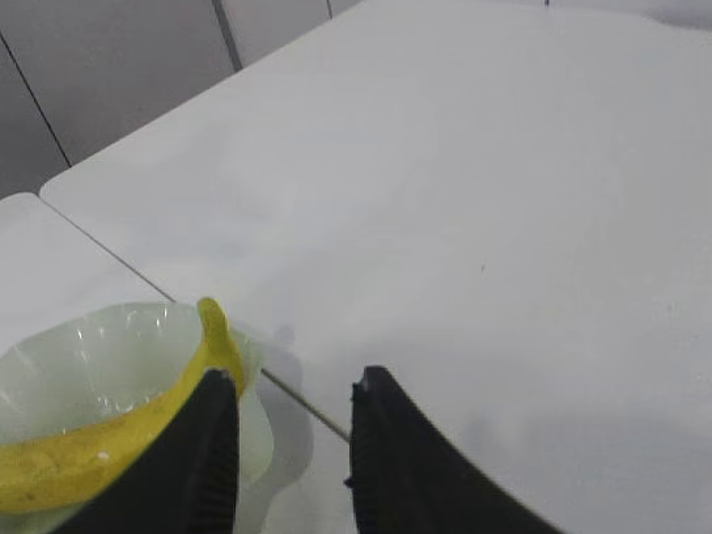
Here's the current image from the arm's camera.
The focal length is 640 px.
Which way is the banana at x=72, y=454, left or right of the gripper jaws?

left

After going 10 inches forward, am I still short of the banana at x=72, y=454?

no

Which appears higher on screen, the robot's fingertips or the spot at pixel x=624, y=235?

the spot at pixel x=624, y=235

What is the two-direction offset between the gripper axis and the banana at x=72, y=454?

5.0 inches left; 7.7 inches down

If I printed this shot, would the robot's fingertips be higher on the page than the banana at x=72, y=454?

yes

